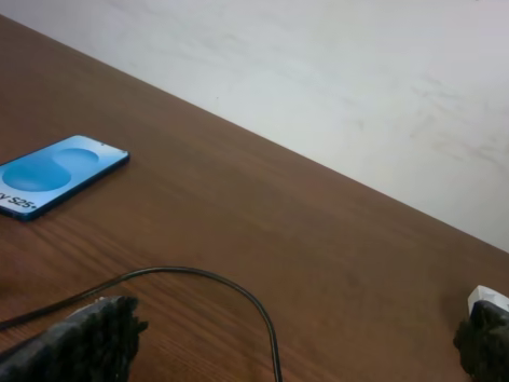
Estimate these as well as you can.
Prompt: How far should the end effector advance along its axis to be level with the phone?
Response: 23.8 cm

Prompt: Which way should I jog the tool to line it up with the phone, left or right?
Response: left

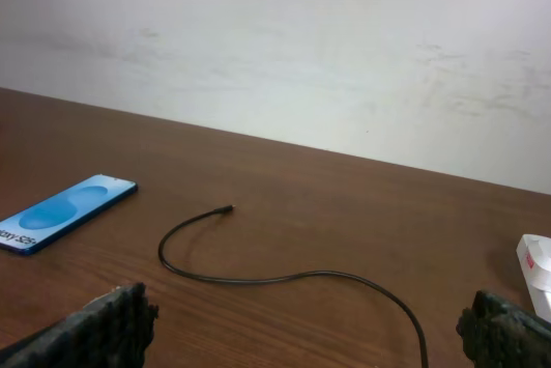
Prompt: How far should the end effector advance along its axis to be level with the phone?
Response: 23.7 cm

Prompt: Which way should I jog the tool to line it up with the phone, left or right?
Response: left

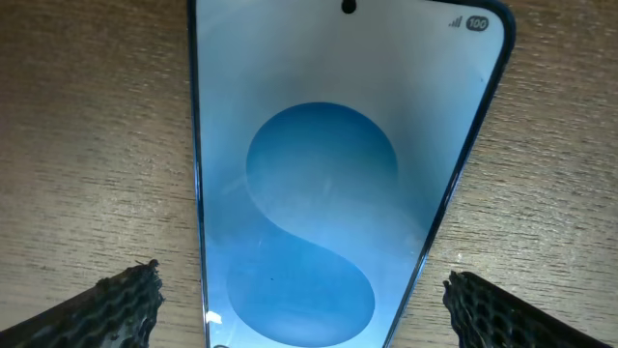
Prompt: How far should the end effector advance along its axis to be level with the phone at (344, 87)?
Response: 1.9 cm

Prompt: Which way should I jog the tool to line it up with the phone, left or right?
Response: right

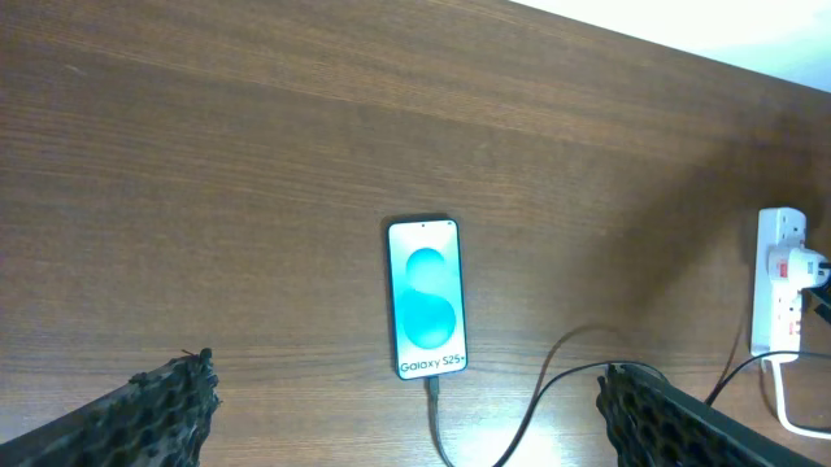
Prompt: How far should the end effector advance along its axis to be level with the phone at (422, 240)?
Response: 31.1 cm

